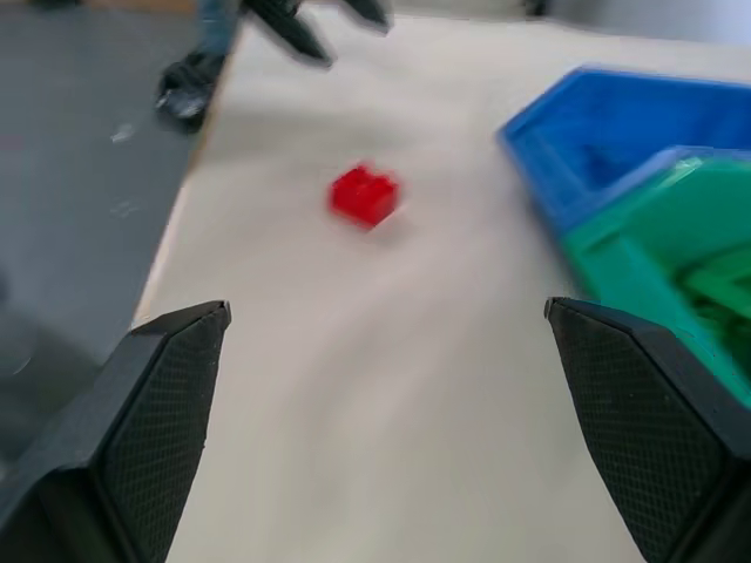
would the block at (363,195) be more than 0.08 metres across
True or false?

false

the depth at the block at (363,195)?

10.4 inches

